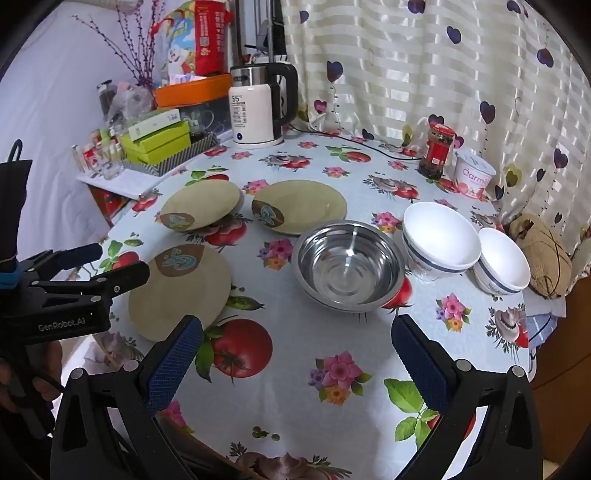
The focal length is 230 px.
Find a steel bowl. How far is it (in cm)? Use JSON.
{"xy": [345, 264], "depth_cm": 28.8}
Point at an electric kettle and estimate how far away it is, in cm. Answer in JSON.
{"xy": [255, 92], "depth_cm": 45.2}
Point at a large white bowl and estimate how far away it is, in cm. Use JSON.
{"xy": [442, 244], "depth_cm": 26.5}
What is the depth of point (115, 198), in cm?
79.3
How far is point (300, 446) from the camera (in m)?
0.148
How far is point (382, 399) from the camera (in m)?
0.174
